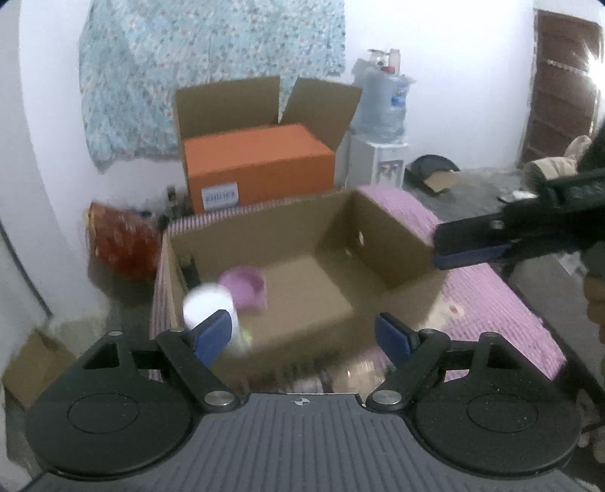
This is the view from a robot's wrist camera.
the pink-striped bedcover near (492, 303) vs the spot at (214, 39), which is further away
spot at (214, 39)

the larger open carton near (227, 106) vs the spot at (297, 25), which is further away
spot at (297, 25)

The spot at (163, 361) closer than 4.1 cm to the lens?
No.

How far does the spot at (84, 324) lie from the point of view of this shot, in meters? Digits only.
0.877

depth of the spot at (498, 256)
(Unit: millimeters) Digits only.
128

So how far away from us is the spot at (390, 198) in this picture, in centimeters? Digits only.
66.1

